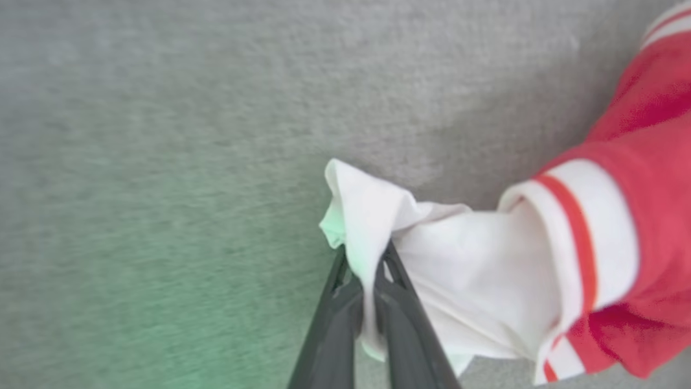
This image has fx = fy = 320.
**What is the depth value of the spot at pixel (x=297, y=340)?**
Roughly 10.8 cm

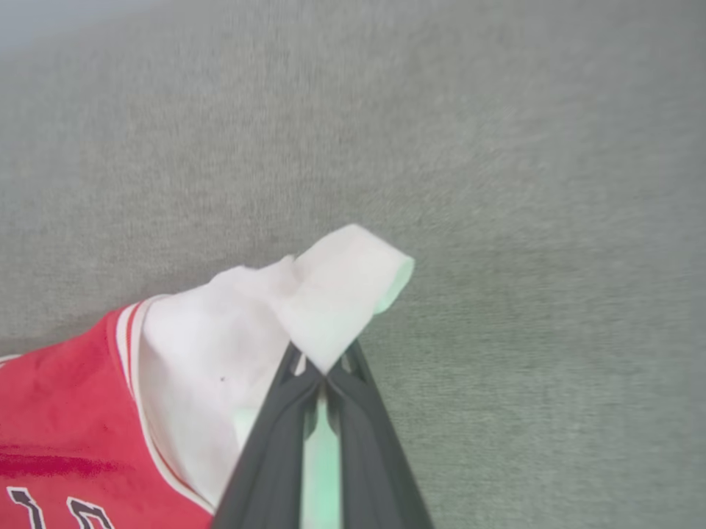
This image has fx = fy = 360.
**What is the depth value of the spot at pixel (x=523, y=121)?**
Roughly 16.7 cm

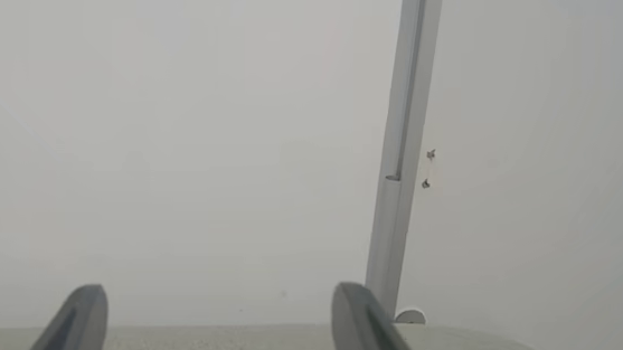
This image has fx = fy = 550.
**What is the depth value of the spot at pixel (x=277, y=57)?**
Roughly 58.8 cm

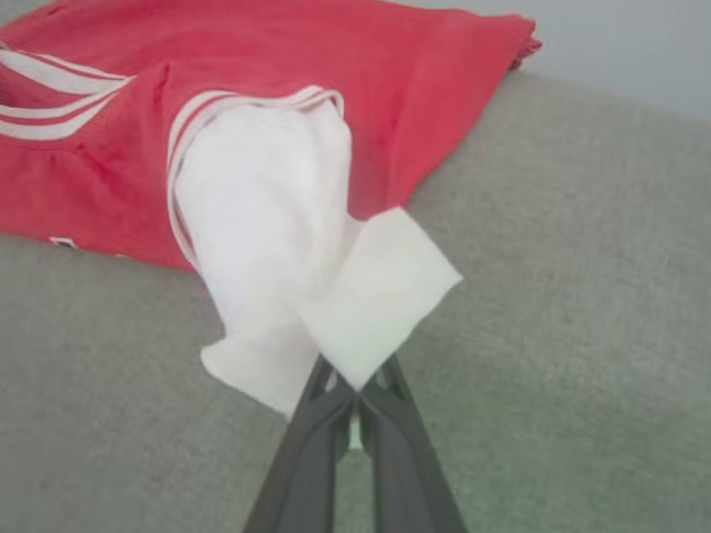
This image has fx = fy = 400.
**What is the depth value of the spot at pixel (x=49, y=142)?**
Roughly 19.8 cm

